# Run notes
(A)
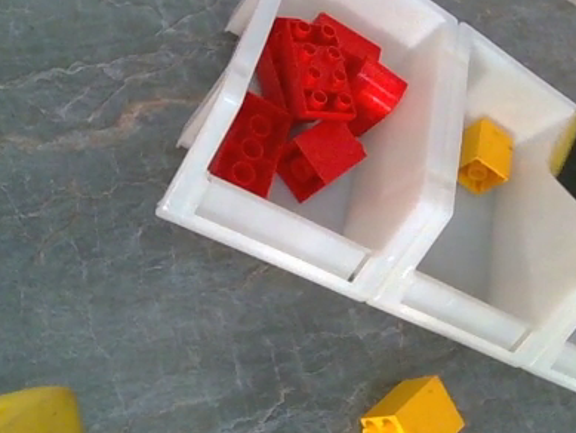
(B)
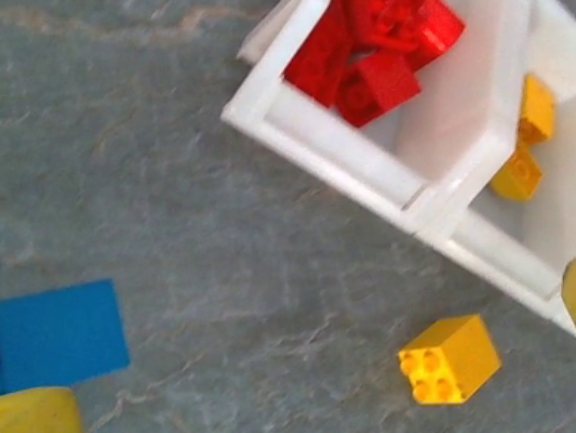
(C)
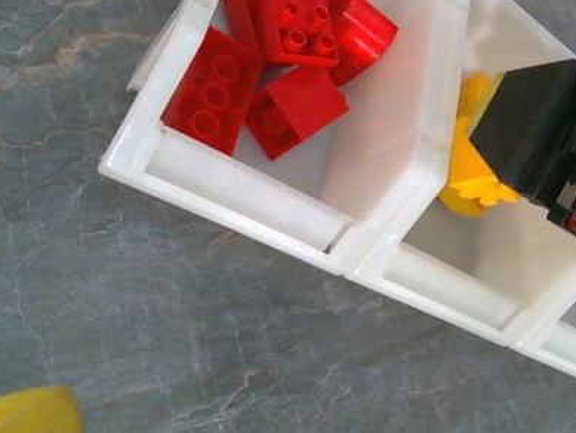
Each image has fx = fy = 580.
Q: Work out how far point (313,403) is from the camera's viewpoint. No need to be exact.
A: 11 inches.
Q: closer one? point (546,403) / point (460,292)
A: That would be point (460,292).
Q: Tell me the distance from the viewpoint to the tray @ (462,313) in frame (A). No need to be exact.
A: 13 inches or so.
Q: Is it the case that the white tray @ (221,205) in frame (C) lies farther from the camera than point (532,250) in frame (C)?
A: No.
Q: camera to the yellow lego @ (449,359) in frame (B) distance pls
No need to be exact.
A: Approximately 12 inches.
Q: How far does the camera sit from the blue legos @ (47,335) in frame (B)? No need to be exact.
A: 8 inches, roughly.
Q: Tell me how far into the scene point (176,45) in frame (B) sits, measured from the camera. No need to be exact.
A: Estimated at 12 inches.
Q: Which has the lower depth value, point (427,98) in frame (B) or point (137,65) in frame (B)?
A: The closer one is point (137,65) in frame (B).
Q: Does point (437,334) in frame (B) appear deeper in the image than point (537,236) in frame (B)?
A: No.
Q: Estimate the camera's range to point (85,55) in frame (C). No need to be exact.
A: The camera is 11 inches from point (85,55) in frame (C).
